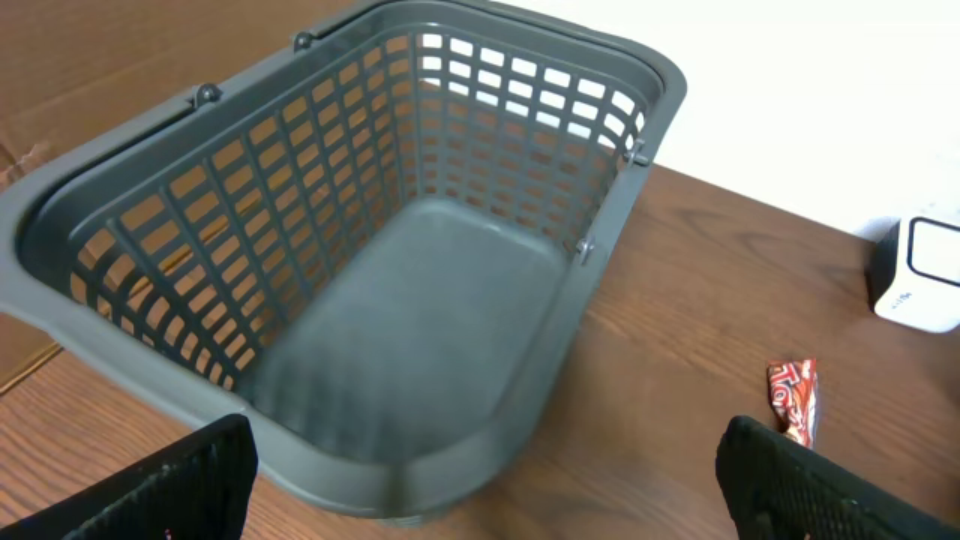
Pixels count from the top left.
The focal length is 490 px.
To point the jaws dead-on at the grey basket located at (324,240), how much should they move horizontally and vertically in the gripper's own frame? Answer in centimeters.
16.6 cm to the left / 12.3 cm down.

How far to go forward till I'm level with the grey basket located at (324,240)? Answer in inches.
Approx. 15.6 in.

